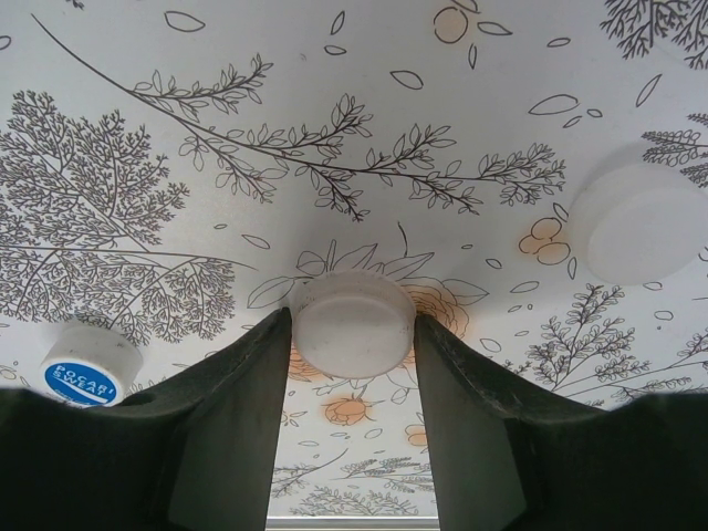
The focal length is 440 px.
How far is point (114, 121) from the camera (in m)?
0.109
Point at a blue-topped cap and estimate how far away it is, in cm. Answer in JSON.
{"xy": [91, 365], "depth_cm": 14.8}
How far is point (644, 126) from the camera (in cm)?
10.6
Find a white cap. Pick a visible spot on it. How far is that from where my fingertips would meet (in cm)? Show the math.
Where the fingertips would meet: at (351, 319), depth ≈ 14.9 cm
White cap: at (350, 313), depth ≈ 13.2 cm
Forward = object depth − fingertip depth = 13.2 − 14.9 = -1.7 cm
Right of the fingertips ≈ 0.0 cm
Down from the fingertips ≈ -0.4 cm
Straight-line distance = √(forward² + right² + down²) = √((-1.7)² + 0.0² + (-0.4)²) = 1.7 cm
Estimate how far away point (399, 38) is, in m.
0.096
